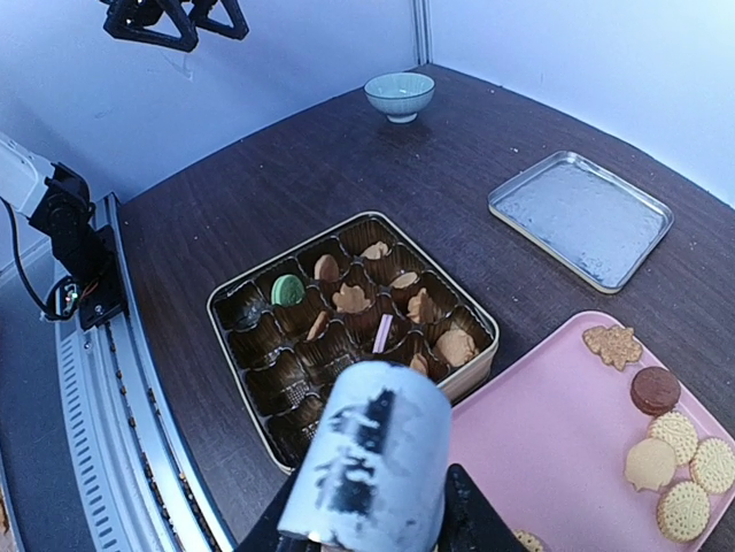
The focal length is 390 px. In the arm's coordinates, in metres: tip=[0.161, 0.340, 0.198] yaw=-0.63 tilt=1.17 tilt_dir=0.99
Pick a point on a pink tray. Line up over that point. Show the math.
Pink tray: at (544, 436)
Going straight down, the gripper lands at: (379, 482)
Gap right in the image: about 0.106 m
Gap up in the image: about 0.064 m
Image right, in the arm's axes = (cos(yaw), sin(yaw)) = (cos(-0.63), sin(-0.63)) = (0.808, -0.589)
Image up, in the arm's axes = (-sin(yaw), cos(yaw)) = (0.589, 0.808)
Move = gap right * image right + gap up * image up = 0.106 * (0.808, -0.589) + 0.064 * (0.589, 0.808) = (0.123, -0.011) m
Goal = tip + move = (0.161, 0.340) + (0.123, -0.011) = (0.284, 0.329) m
Distance to move = sqrt(0.123^2 + (-0.011)^2) = 0.123 m
Lined up before the move (within 0.02 m)? 0.123 >= 0.02, so no
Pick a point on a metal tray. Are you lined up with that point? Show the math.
Metal tray: at (588, 217)
Going straight down, the gripper lands at: (379, 482)
Gap right in the image: about 0.229 m
Gap up in the image: about 0.299 m
Image right, in the arm's axes = (cos(yaw), sin(yaw)) = (cos(-0.63), sin(-0.63)) = (0.808, -0.589)
Image up, in the arm's axes = (-sin(yaw), cos(yaw)) = (0.589, 0.808)
Move = gap right * image right + gap up * image up = 0.229 * (0.808, -0.589) + 0.299 * (0.589, 0.808) = (0.361, 0.107) m
Goal = tip + move = (0.161, 0.340) + (0.361, 0.107) = (0.522, 0.447) m
Distance to move = sqrt(0.361^2 + 0.107^2) = 0.377 m
Lined up (within 0.02 m)? 0.377 >= 0.02, so no
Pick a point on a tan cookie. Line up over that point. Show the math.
Tan cookie: at (672, 428)
Going straight down, the gripper lands at: (379, 482)
Gap right in the image: about 0.216 m
Gap up in the image: about 0.043 m
Image right, in the arm's axes = (cos(yaw), sin(yaw)) = (cos(-0.63), sin(-0.63)) = (0.808, -0.589)
Image up, in the arm's axes = (-sin(yaw), cos(yaw)) = (0.589, 0.808)
Move = gap right * image right + gap up * image up = 0.216 * (0.808, -0.589) + 0.043 * (0.589, 0.808) = (0.200, -0.092) m
Goal = tip + move = (0.161, 0.340) + (0.200, -0.092) = (0.361, 0.248) m
Distance to move = sqrt(0.200^2 + (-0.092)^2) = 0.220 m
Lined up before the move (within 0.02 m)? 0.220 >= 0.02, so no
